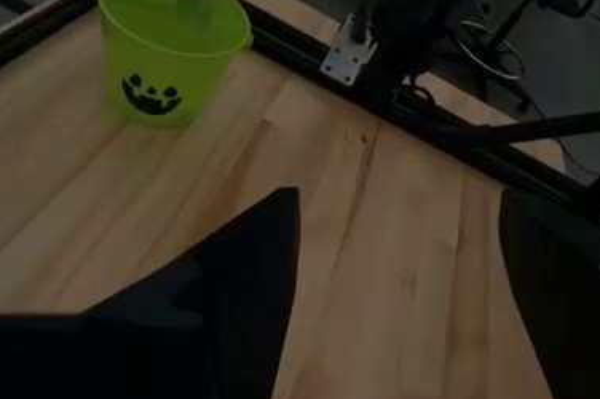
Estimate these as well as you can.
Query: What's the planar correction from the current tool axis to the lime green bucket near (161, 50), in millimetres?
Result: 191 mm left, 40 mm down
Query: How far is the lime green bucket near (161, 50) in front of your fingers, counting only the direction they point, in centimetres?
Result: approximately 36.7 cm
